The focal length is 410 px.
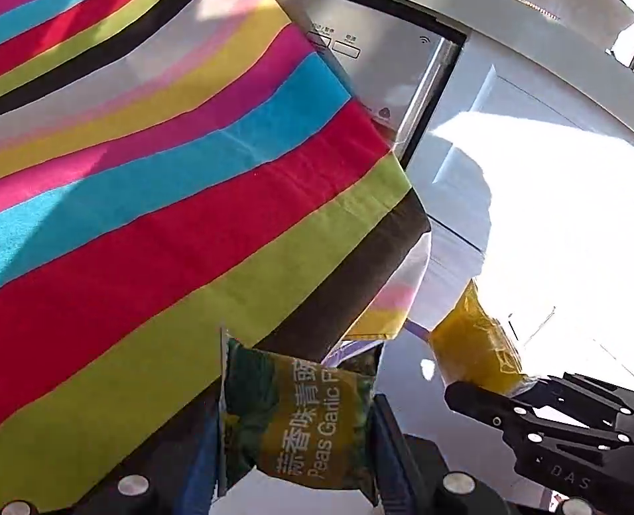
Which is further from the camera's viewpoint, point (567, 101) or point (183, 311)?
point (567, 101)

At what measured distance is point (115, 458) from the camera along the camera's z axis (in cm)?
12.1

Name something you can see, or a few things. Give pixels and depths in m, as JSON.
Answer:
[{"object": "table", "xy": [34, 242], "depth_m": 0.186}]

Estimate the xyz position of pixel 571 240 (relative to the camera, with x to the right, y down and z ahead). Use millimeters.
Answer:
(309, -29, 429)

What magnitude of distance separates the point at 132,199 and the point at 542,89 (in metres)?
0.430

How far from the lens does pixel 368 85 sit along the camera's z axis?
1.372 feet

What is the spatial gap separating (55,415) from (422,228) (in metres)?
0.328

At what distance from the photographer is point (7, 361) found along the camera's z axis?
0.429 ft

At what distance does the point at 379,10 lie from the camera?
396 mm

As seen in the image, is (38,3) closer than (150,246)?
No

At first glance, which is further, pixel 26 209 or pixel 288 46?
pixel 288 46

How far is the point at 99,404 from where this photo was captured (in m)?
0.135

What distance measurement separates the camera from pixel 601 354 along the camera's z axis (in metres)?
0.441

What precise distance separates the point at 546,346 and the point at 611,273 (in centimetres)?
13.8

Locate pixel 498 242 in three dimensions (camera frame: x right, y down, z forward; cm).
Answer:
(23.0, -2.3, 48.3)

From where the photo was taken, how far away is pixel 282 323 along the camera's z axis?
207mm

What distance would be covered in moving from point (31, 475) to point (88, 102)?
1.159ft

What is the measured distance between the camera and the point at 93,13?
403 millimetres
